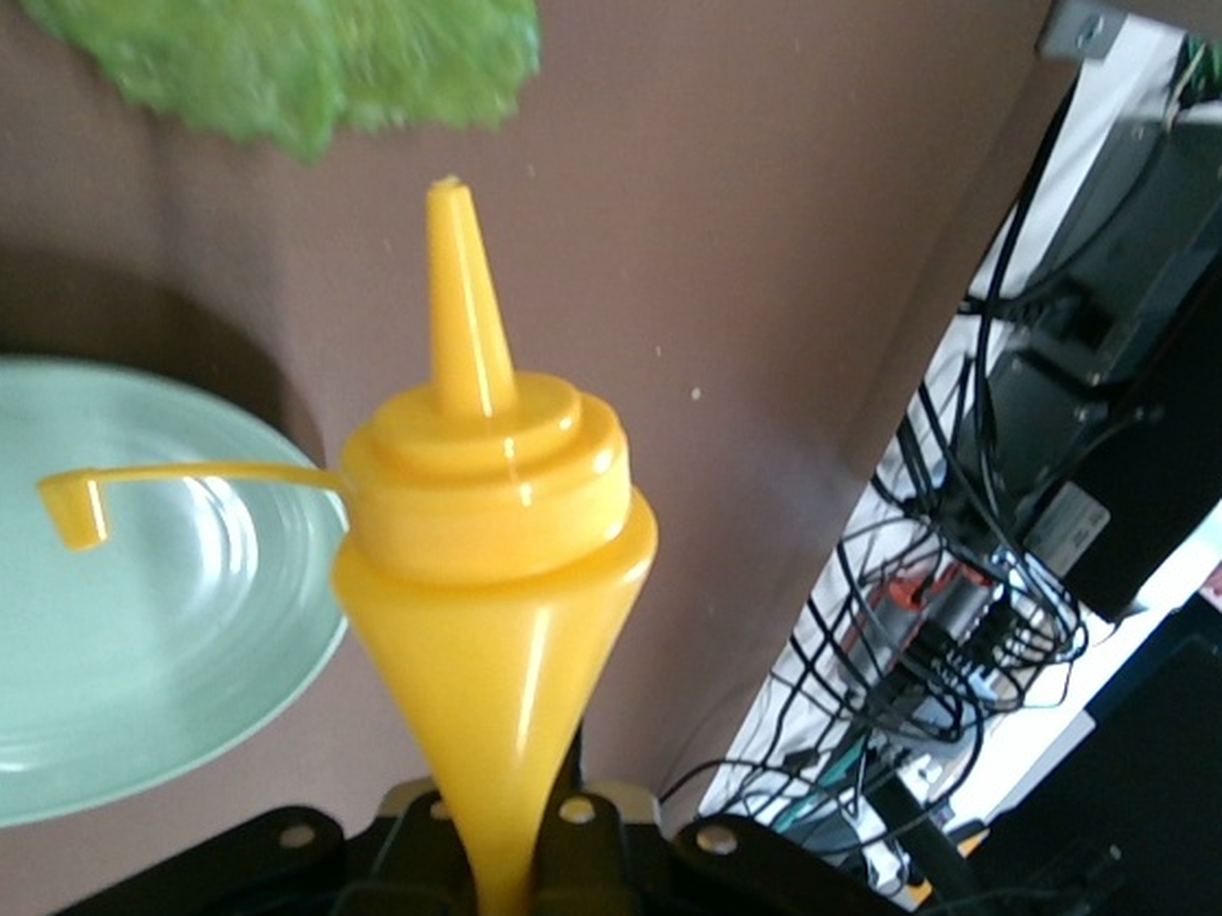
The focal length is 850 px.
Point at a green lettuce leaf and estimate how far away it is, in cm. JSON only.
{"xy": [289, 27], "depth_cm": 18.4}
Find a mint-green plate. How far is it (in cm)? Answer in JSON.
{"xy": [60, 678], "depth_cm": 30.1}
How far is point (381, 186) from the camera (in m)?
0.253
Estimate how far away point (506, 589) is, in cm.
10.7
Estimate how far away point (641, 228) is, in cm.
30.8
